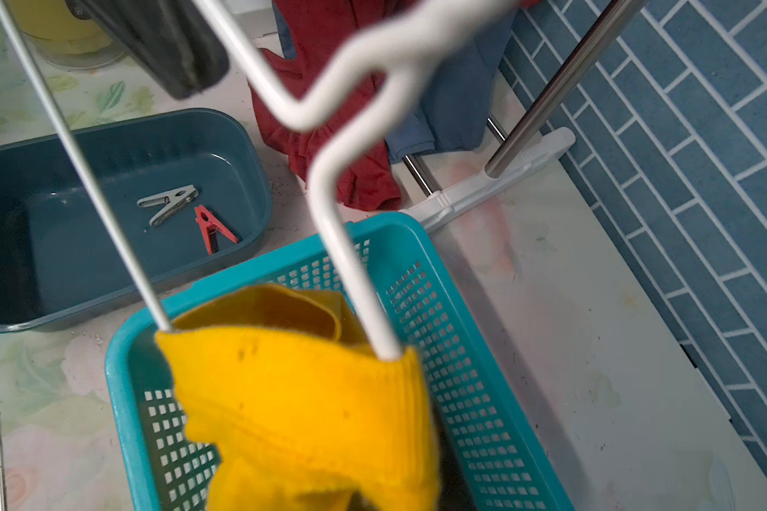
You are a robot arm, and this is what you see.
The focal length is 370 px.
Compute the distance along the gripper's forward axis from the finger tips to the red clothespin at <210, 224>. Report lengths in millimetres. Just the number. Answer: 284
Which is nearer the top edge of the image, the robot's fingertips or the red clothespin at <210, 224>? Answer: the red clothespin at <210, 224>
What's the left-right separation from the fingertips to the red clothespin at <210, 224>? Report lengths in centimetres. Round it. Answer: left 21
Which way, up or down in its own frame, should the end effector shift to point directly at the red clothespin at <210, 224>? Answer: down
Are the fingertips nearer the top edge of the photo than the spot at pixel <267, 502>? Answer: yes
